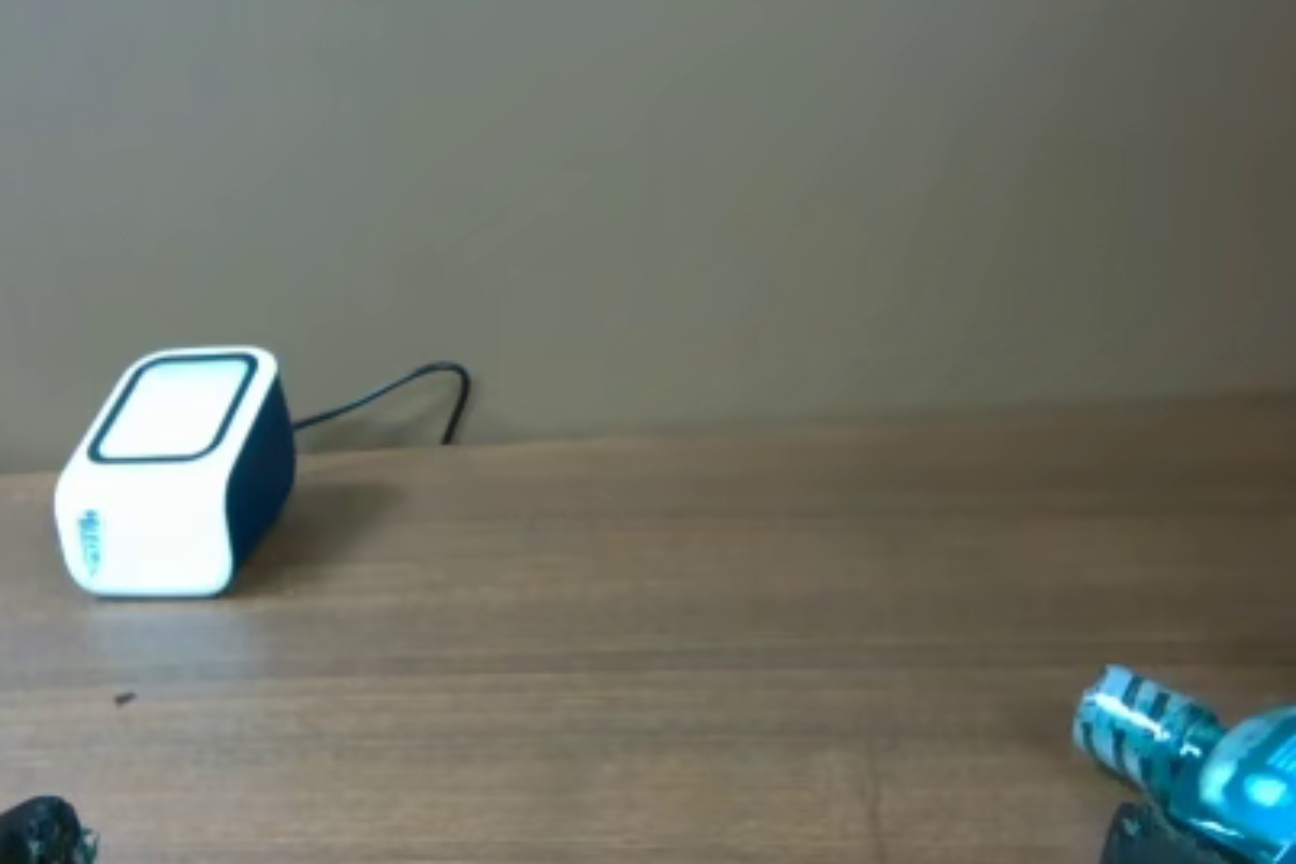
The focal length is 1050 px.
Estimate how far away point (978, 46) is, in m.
0.532
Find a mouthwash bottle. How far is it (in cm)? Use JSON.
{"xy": [1294, 791], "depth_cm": 27.7}
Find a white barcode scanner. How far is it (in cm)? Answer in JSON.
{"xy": [175, 481], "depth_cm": 48.7}
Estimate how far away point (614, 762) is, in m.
0.376
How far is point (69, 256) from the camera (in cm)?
61.2
